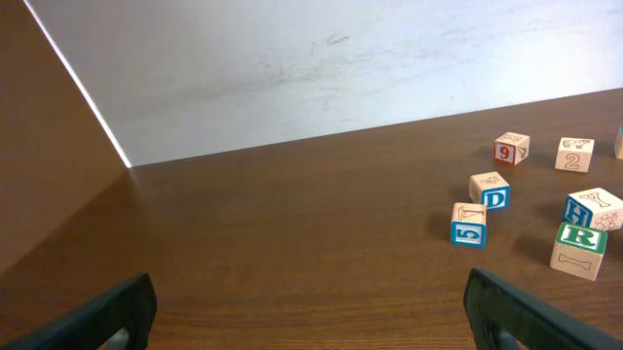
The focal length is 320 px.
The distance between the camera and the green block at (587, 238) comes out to 255 millimeters.
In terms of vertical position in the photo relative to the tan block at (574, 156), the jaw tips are further down.
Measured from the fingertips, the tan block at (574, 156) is 409 millimeters away.
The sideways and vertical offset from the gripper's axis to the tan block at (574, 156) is 304 millimeters right and 66 millimeters down.
